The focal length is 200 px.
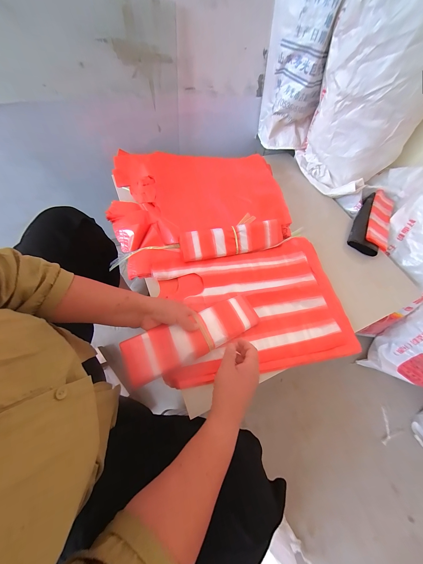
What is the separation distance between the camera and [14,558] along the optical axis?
15.8 centimetres

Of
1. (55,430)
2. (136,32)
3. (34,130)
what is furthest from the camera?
(34,130)

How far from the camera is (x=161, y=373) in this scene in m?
0.376

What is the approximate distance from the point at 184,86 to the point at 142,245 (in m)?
0.513

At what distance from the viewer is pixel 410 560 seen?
1.951ft

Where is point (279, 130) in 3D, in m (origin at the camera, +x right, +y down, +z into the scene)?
(0.258, -0.576, 0.765)

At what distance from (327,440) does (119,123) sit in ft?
4.511

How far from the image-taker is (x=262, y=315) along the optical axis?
0.516 metres

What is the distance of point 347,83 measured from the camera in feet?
1.853

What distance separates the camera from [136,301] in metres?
0.379

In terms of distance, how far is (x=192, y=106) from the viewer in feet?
2.226

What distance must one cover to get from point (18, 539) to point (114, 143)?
3.142 ft

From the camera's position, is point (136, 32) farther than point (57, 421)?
Yes

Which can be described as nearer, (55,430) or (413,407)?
(55,430)

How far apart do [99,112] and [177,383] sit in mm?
851

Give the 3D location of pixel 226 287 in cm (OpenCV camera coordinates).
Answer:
(4.1, 1.4, 54.0)

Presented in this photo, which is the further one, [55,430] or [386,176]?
[386,176]

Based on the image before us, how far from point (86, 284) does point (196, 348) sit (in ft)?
0.791

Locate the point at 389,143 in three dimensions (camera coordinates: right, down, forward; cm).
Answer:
(59.4, -46.0, 66.8)

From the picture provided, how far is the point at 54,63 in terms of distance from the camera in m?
0.525

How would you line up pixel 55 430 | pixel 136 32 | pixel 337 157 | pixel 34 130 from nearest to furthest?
pixel 55 430 → pixel 136 32 → pixel 34 130 → pixel 337 157

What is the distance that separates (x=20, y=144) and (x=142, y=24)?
1.616 ft

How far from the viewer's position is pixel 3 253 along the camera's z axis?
297 mm
